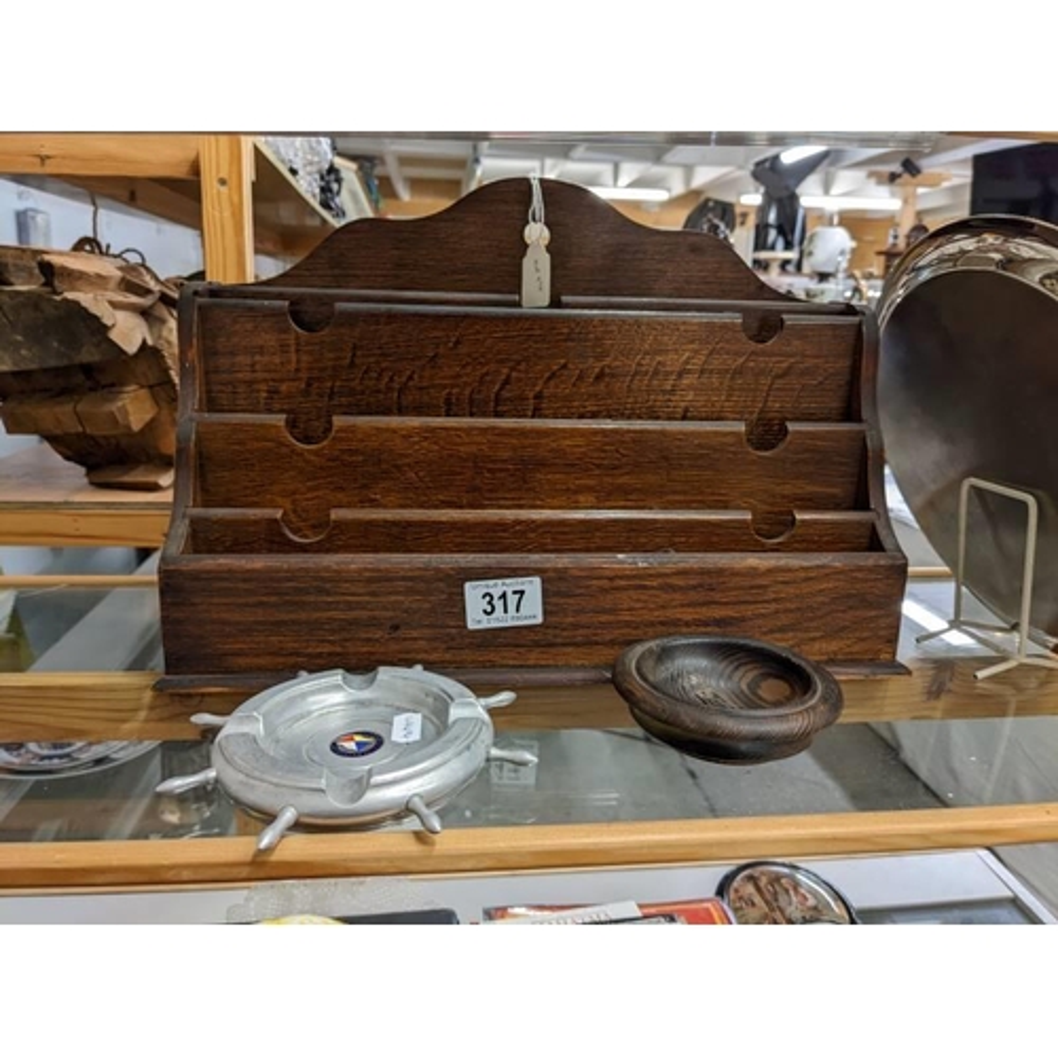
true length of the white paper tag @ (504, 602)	36 millimetres
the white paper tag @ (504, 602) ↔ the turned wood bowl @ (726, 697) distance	113 millimetres
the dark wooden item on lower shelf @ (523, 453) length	345 millimetres
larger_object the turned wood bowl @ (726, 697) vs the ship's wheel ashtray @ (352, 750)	the ship's wheel ashtray
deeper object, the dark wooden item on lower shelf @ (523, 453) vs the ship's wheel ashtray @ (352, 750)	the dark wooden item on lower shelf
